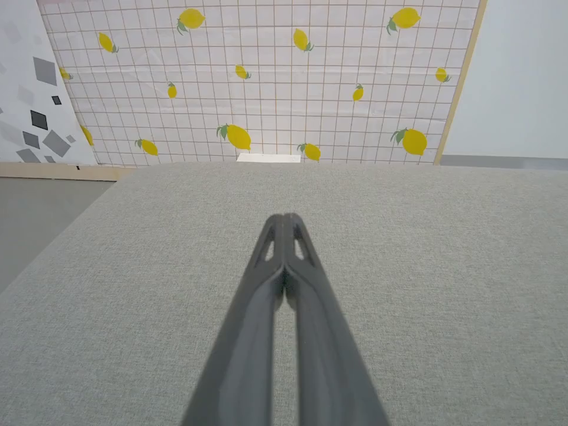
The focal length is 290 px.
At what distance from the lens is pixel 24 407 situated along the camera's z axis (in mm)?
201

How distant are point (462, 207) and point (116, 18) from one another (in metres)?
1.001

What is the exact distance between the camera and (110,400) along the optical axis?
205mm

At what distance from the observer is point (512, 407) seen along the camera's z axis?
0.657 ft

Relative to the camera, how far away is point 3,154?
1.107 m

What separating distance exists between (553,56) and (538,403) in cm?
124.0

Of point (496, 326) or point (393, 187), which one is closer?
point (496, 326)

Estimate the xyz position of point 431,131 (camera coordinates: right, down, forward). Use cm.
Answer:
(47.8, -26.6, 93.7)

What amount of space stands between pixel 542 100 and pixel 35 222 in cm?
188.2

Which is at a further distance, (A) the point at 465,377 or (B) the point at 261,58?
(B) the point at 261,58

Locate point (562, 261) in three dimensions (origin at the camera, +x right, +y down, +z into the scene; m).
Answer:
(0.286, 0.050, 0.296)

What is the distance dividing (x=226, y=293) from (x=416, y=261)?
19.3cm

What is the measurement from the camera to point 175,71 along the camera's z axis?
0.868 m

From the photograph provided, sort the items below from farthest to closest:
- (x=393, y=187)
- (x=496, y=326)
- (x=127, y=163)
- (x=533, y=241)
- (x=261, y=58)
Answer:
(x=127, y=163)
(x=261, y=58)
(x=393, y=187)
(x=533, y=241)
(x=496, y=326)

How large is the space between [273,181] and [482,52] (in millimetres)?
991

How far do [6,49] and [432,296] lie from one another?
1.337 metres

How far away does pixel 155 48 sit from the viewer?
83.1 centimetres

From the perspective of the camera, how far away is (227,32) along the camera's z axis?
79.8cm

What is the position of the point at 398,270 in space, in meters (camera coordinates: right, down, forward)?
(0.113, 0.056, 0.291)

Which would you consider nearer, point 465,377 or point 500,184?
point 465,377

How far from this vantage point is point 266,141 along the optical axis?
0.992 m

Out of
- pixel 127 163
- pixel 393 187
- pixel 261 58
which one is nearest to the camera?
pixel 393 187

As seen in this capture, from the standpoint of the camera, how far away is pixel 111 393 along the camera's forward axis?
20.8 cm
